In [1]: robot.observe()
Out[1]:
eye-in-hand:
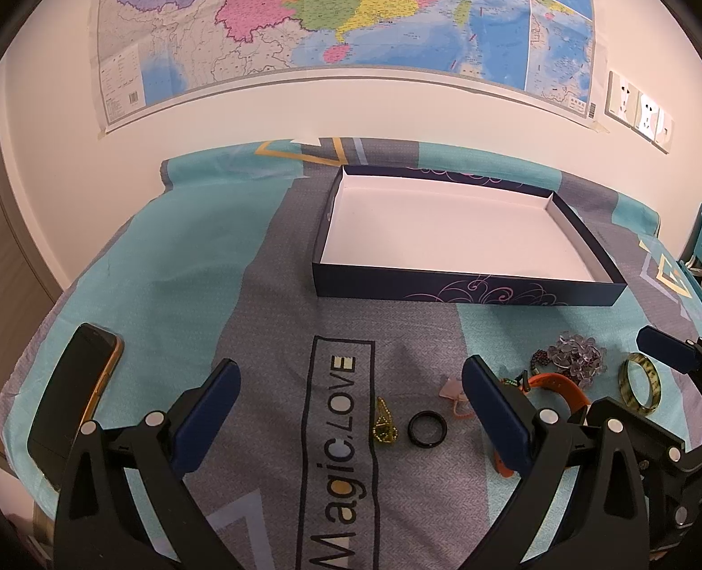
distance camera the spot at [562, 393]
13.1 cm
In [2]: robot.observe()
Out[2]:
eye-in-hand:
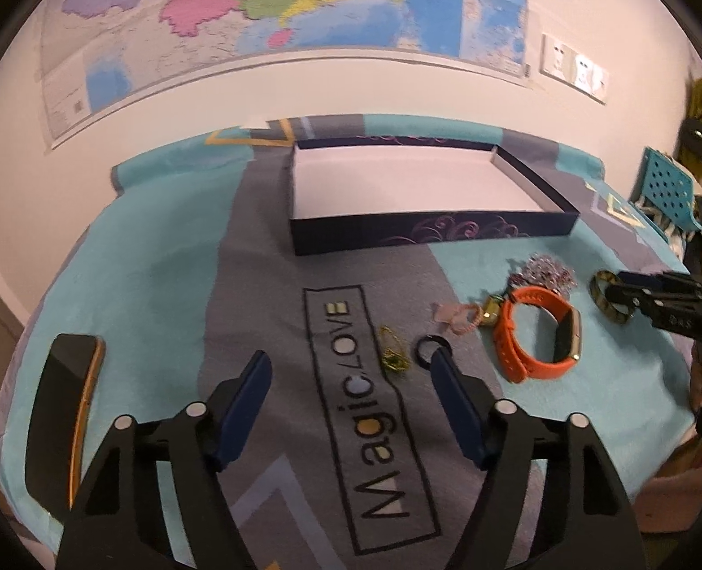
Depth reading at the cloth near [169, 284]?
18.0 cm
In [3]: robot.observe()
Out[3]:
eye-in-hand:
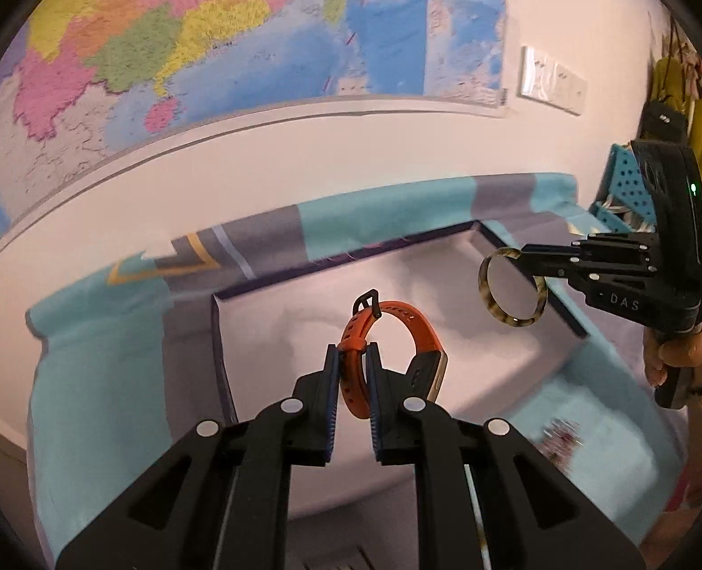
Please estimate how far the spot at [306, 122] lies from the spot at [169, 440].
30.6 cm
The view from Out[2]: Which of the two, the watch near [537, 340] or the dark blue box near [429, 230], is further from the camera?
the dark blue box
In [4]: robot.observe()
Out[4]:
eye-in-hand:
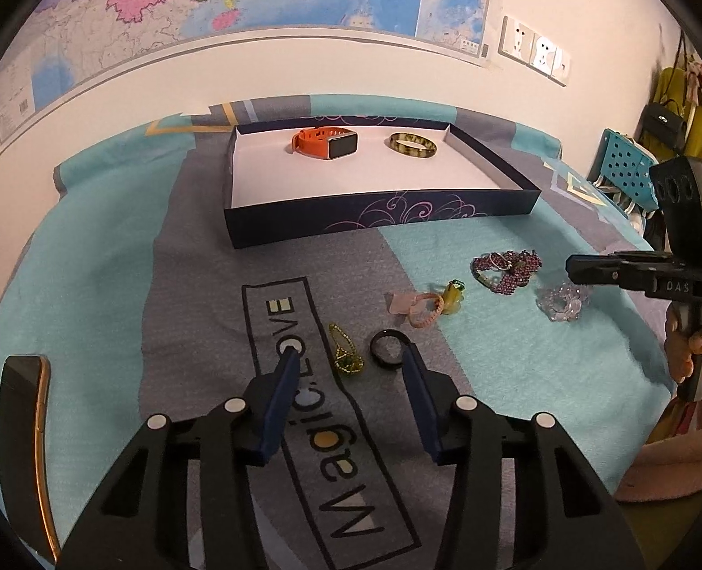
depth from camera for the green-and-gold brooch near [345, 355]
13.3 cm
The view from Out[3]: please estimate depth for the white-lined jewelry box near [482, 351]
21.4 cm
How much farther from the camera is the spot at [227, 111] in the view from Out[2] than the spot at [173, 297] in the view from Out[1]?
12.4 cm
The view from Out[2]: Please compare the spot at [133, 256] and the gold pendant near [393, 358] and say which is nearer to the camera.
the gold pendant near [393, 358]
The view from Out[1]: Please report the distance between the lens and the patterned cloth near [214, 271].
22.1 cm
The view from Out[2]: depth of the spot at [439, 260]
20.3 cm
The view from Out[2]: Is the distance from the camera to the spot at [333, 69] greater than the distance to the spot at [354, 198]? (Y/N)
Y
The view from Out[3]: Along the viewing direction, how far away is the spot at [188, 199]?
23.6 cm
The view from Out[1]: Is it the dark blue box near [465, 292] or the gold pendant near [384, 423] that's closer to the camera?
the gold pendant
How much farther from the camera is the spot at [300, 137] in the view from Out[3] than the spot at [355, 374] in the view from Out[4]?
11.6 cm
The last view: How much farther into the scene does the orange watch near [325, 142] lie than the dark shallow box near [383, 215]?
5.4 cm
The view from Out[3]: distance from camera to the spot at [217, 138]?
21.0 cm
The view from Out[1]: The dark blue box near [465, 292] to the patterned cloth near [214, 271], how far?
20.6 cm
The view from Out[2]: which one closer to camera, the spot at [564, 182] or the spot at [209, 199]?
the spot at [209, 199]
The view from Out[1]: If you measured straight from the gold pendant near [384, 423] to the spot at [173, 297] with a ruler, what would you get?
19.2 cm
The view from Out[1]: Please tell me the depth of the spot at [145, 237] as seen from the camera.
26.9 cm
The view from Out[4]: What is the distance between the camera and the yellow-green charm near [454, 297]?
15.2 cm
